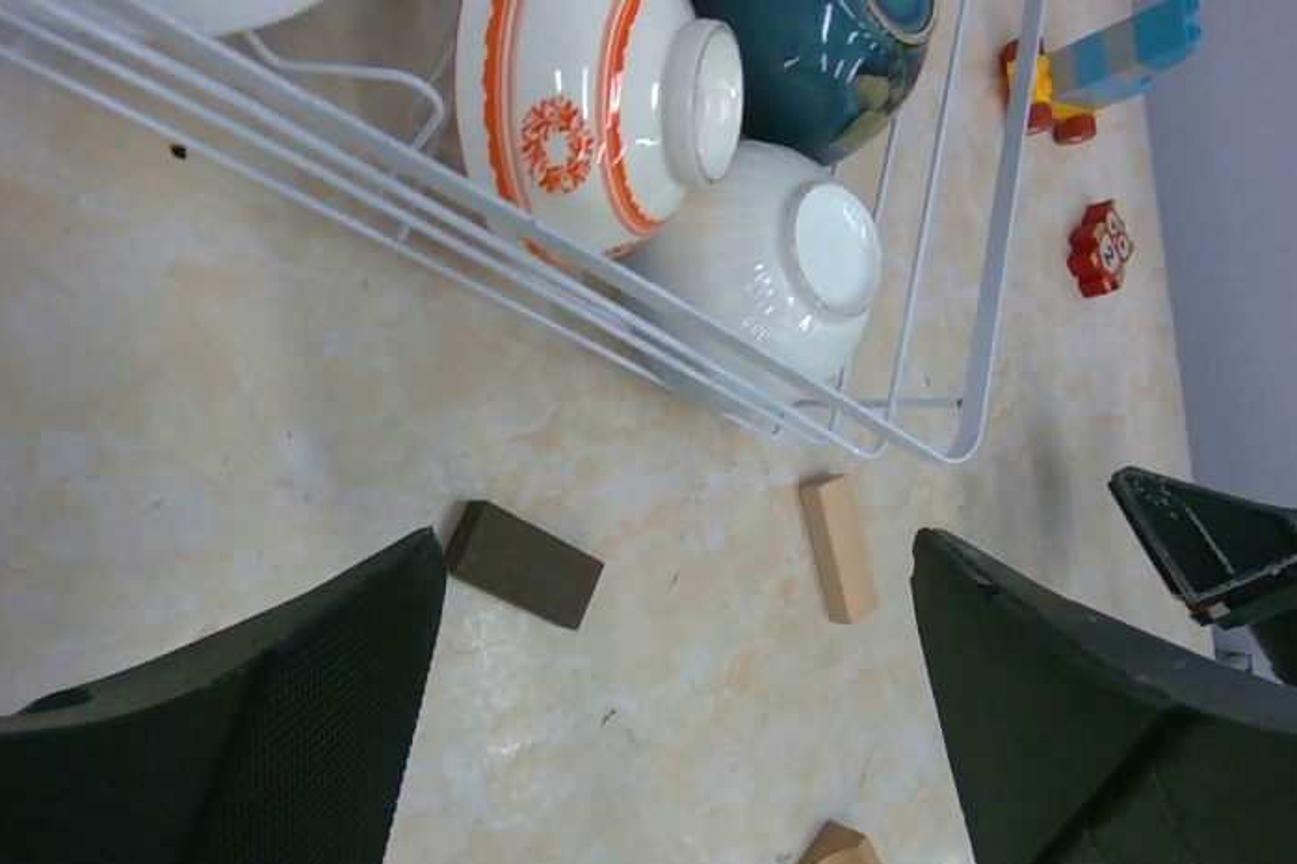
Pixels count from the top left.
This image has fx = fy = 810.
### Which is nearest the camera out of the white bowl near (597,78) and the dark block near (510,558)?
the white bowl

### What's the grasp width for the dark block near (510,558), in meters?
About 0.03 m across.

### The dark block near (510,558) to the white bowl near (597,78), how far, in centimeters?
Straight line: 17 cm.

